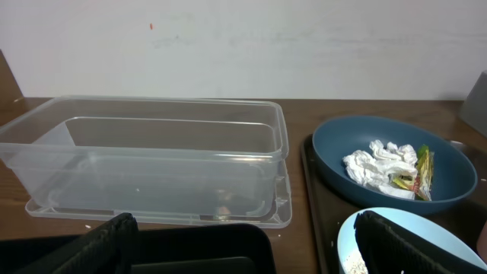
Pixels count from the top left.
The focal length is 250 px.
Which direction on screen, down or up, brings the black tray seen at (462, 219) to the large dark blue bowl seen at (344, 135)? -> up
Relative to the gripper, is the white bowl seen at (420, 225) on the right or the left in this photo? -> right
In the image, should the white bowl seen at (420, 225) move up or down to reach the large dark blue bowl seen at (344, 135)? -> up
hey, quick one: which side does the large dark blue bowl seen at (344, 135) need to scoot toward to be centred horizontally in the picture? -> left
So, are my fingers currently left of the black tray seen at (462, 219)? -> yes
